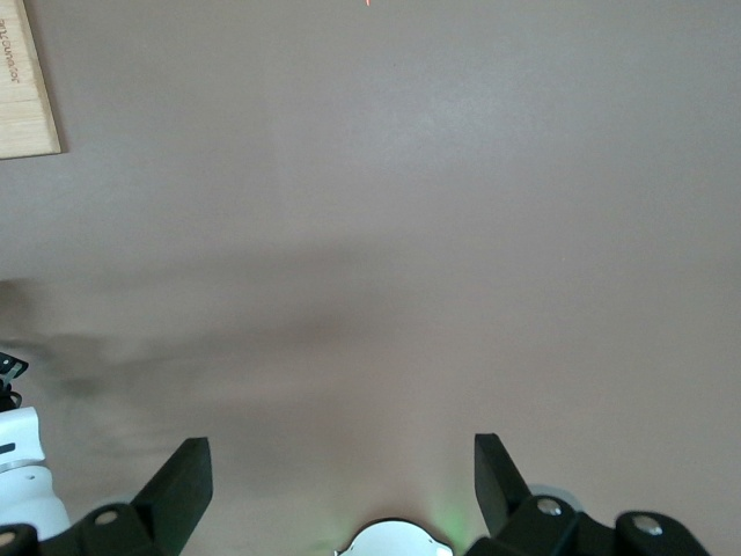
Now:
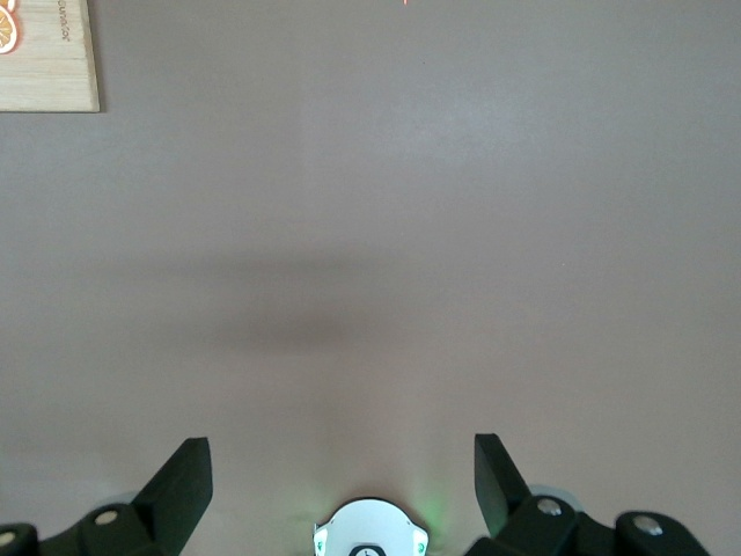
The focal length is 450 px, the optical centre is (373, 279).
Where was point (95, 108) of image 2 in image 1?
[55, 149]
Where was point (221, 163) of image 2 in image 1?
[194, 193]
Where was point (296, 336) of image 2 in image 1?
[294, 362]
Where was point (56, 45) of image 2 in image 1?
[6, 88]
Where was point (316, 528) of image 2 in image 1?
[337, 554]
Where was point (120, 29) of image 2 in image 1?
[72, 64]
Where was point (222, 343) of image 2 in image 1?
[218, 377]
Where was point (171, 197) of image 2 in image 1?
[147, 233]
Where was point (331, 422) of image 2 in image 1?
[340, 446]
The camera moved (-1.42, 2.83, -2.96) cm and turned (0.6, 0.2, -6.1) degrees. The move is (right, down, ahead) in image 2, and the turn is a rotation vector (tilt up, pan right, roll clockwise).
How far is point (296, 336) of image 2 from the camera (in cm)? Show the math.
In image 1: (294, 362)
Lens distortion: small
Without the rotation = (294, 362) rotated by (-0.6, -0.2, 6.1) degrees = (284, 358)
Shift in y = 358 − 336 = 22 px
Pixels from centre = 358 − 279 = 79 px
Depth = (focal length × move down − pixels from centre × move ahead) ÷ shift = (450 × 2.83 − 79 × (-2.96)) ÷ 22 = (1273.5 − (-233.84)) ÷ 22 = 1507.34 ÷ 22 = 68.5 cm
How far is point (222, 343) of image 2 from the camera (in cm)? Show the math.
In image 1: (218, 377)
Lens distortion: small
Without the rotation = (218, 377) rotated by (-0.6, -0.2, 6.1) degrees = (206, 365)
Shift in y = 365 − 343 = 22 px
Pixels from centre = 365 − 279 = 86 px
Depth = (focal length × move down − pixels from centre × move ahead) ÷ shift = (450 × 2.83 − 86 × (-2.96)) ÷ 22 = (1273.5 − (-254.56)) ÷ 22 = 1528.06 ÷ 22 = 69.5 cm
